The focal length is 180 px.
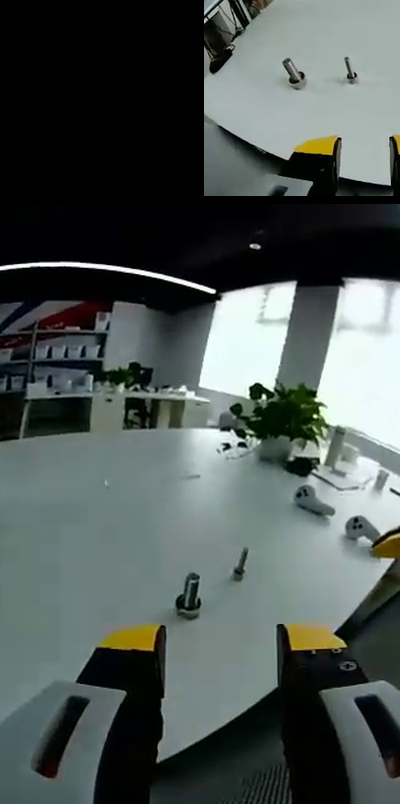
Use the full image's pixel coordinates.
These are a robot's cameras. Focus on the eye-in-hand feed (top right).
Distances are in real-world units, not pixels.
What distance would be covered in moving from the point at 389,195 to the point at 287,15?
645 millimetres

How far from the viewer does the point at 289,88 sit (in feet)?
1.274

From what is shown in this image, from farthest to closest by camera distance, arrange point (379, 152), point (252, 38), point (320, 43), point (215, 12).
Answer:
point (215, 12) → point (252, 38) → point (320, 43) → point (379, 152)

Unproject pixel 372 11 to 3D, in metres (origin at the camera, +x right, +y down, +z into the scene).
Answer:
(0.197, -0.253, 0.440)

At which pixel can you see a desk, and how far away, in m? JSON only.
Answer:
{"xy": [319, 10], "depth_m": 0.552}

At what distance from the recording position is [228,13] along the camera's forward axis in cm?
200.7

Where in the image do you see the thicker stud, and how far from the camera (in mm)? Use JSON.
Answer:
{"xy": [294, 73], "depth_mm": 347}

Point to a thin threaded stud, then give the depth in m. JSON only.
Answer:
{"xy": [350, 71], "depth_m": 0.305}

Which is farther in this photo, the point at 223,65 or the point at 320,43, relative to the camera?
the point at 223,65

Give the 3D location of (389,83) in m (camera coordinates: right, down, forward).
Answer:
(0.157, -0.024, 0.290)

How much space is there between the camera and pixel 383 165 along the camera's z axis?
222mm

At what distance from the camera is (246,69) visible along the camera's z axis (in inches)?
19.86

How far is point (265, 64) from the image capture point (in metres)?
0.477

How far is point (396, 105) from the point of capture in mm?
262

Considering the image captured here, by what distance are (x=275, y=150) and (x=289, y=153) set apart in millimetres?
31

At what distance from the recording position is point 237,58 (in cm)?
56.8

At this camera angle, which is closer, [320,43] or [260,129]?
[260,129]

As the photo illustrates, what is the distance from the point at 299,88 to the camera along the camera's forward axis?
37.4 cm

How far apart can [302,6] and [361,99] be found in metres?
0.501
